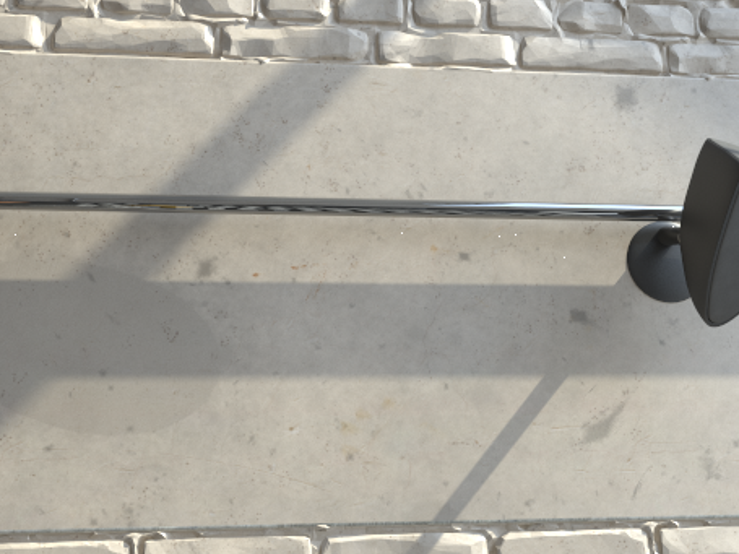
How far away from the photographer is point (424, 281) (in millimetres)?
2393

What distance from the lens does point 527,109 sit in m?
2.50

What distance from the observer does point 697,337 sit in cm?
243

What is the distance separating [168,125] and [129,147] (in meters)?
0.07

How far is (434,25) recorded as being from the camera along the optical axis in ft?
8.27

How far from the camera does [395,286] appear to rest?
238cm

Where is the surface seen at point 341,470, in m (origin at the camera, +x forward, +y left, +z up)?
(2.29, 0.04, -0.30)

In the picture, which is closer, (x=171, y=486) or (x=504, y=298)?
(x=171, y=486)

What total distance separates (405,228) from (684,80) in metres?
0.60

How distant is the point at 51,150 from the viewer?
237 cm

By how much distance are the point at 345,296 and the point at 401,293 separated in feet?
0.31

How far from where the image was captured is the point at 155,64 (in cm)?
243

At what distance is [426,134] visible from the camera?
8.08ft

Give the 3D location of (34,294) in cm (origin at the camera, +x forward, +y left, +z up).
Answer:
(230, 53, -3)

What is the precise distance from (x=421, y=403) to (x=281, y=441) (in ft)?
0.76

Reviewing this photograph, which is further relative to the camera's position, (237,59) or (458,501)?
(237,59)

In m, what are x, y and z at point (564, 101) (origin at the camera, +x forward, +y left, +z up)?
(2.51, -0.34, 0.31)

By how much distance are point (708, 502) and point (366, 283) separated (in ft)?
2.18

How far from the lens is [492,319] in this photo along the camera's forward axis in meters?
2.39

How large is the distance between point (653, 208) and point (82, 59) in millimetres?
997
